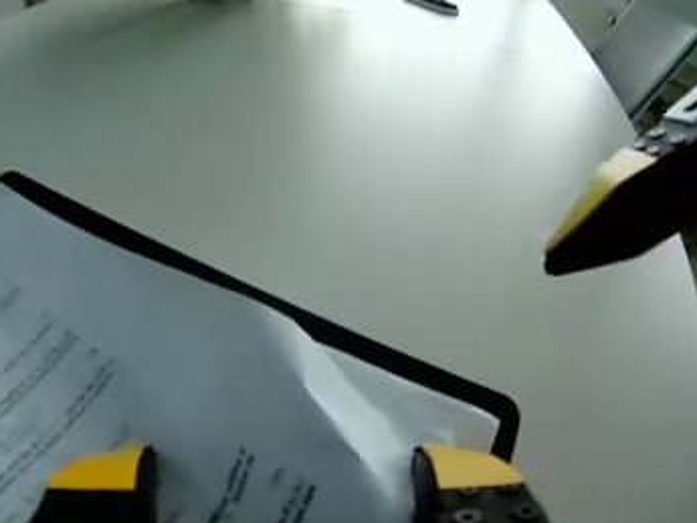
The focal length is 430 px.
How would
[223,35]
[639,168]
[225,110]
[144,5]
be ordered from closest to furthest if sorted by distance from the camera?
[639,168] → [225,110] → [223,35] → [144,5]

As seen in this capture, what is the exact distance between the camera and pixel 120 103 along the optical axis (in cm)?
28.4

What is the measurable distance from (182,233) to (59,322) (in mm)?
74

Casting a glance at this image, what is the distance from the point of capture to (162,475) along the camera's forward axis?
10.7 centimetres

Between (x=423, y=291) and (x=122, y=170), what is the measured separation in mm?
183

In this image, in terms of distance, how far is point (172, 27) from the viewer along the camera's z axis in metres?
0.44

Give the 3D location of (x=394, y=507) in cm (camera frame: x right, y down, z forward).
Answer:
(1.6, 7.0, 10.7)

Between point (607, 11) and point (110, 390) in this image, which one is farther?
point (607, 11)

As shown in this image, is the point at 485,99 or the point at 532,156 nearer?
the point at 532,156

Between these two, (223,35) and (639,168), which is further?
(223,35)

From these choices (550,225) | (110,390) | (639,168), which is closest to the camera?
(639,168)

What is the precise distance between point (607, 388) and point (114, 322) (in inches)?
8.29

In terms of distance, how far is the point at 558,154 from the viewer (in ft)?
0.99

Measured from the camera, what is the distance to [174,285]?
6.29 inches

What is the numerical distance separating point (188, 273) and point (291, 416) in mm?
83

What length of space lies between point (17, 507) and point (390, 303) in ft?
0.53

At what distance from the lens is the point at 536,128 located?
330mm

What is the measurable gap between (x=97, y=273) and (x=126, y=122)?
15.8 centimetres

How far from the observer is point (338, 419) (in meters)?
0.13

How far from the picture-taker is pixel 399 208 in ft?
0.74

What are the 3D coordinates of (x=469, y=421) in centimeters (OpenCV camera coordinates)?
(4.3, 5.4, 13.4)

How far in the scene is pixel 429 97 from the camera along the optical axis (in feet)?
1.11

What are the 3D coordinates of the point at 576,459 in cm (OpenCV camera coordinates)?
(9.2, 7.6, 13.7)
